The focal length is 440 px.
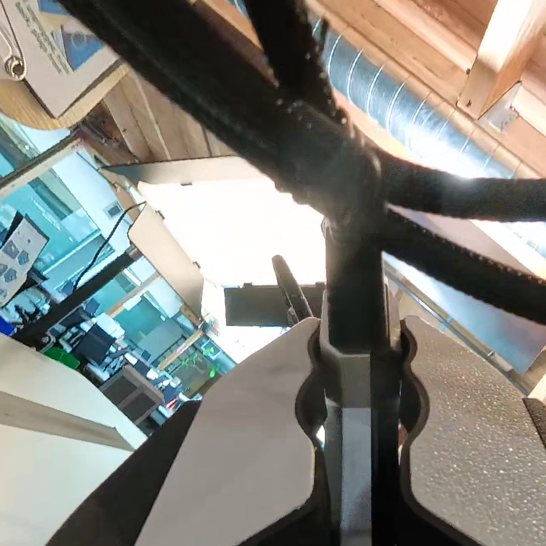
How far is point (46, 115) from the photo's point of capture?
0.380m

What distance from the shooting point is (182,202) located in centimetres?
64.2

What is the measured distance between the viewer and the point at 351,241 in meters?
0.086

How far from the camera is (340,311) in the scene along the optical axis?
95 millimetres

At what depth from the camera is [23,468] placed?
0.921 feet

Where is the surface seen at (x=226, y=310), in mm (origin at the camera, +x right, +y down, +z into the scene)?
(-68, 73, 773)

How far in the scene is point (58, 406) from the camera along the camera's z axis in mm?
462

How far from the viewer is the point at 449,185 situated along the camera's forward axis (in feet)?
0.262

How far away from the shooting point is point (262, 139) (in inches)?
2.72

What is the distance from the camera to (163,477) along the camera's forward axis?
76mm
